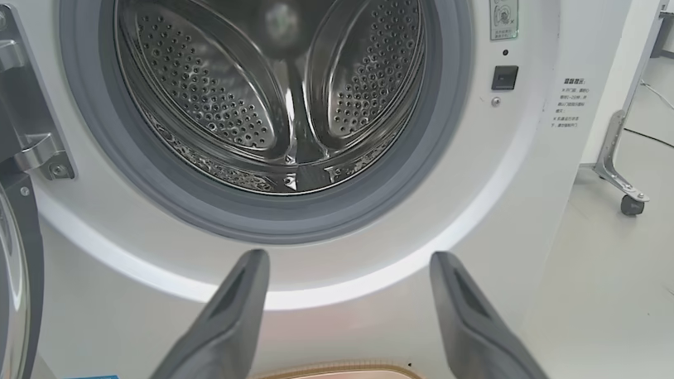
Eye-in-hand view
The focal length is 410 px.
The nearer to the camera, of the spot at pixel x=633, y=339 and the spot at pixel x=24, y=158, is the spot at pixel x=24, y=158.
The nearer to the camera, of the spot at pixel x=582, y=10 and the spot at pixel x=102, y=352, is the spot at pixel x=582, y=10.
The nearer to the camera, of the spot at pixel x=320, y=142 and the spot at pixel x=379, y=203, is the spot at pixel x=379, y=203.
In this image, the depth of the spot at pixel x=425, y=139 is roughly 37.9 cm.
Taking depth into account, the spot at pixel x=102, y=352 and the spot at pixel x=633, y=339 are 81.7 cm apart.
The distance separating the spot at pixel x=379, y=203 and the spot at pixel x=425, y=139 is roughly 7.7 cm.
